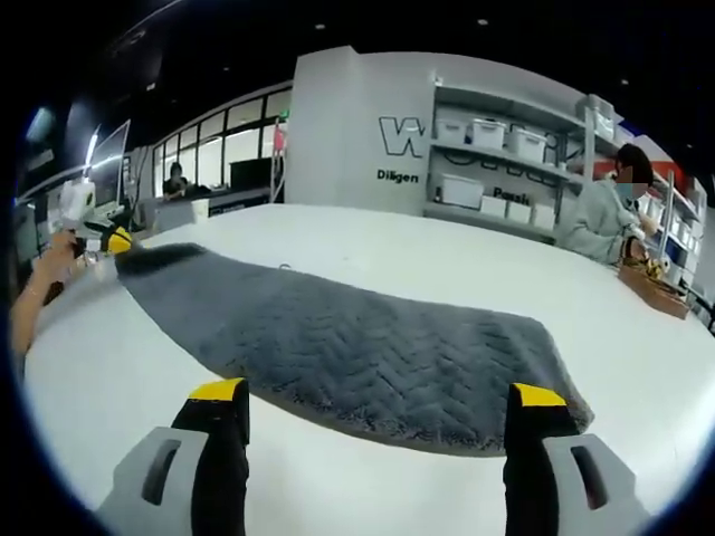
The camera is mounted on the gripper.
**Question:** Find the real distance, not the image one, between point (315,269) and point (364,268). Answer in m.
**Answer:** Around 0.08m

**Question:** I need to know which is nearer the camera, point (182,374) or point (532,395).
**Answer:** Point (532,395)

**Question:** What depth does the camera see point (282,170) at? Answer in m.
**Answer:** Around 2.41m

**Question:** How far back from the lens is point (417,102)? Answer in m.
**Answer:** Around 2.02m

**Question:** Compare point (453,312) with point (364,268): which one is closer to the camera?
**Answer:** Point (453,312)

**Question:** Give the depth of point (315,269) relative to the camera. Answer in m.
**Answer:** Around 0.36m

